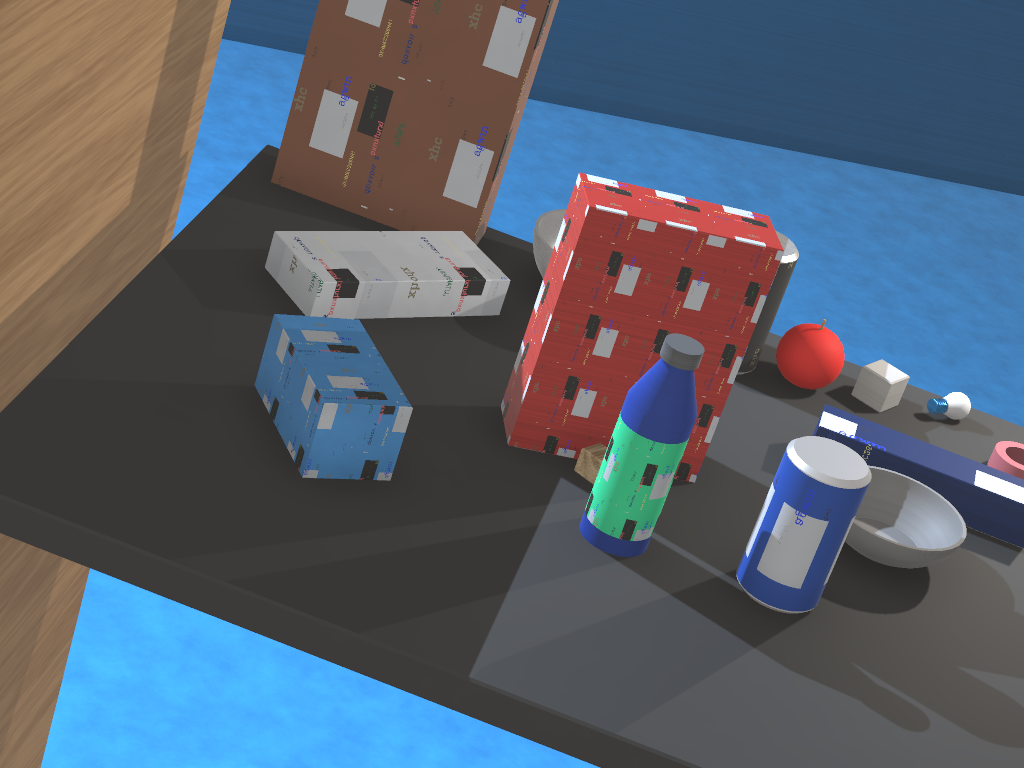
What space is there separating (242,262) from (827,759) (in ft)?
2.269

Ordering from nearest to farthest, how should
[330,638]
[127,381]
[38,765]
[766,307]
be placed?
[330,638]
[127,381]
[766,307]
[38,765]

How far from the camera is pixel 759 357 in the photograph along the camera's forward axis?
2121 mm

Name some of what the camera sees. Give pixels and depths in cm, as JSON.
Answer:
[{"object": "cube", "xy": [880, 385], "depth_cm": 208.6}, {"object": "can", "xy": [803, 524], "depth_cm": 170.9}]

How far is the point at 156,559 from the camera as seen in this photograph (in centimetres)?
157.8

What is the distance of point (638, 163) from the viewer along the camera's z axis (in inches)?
197.35

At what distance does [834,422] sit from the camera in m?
1.962

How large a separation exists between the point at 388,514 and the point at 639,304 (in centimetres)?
26.0

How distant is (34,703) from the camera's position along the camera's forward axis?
8.054 ft

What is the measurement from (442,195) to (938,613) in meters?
0.602

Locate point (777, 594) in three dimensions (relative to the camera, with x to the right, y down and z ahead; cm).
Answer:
(19.8, 15.7, 173.8)

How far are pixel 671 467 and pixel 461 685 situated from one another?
0.260 meters

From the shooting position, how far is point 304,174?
2129 millimetres

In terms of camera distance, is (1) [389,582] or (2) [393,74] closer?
(1) [389,582]

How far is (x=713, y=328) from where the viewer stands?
5.942 ft

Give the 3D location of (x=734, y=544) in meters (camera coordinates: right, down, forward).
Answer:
(0.173, 0.125, 1.817)

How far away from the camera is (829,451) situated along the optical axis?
172.7 cm

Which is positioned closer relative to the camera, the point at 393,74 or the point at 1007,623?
the point at 1007,623
